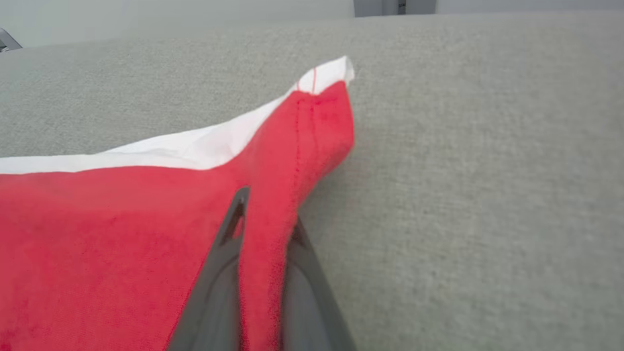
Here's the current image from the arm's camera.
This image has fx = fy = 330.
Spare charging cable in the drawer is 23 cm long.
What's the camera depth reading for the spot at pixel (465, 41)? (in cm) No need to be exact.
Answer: The camera is 19 cm from the spot at pixel (465, 41).
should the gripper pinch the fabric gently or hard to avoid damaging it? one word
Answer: Gently
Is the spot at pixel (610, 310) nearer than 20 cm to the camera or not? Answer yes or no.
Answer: yes
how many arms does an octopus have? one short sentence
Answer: An octopus has eight arms.
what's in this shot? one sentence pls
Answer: A dark gripper is holding a fold of red fabric with a white edge above a plain grey surface.
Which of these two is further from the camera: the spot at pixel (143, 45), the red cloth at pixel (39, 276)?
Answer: The spot at pixel (143, 45) is farther.
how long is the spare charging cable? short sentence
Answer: The spare charging cable is 23 cm long.
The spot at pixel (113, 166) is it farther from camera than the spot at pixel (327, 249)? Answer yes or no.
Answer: yes
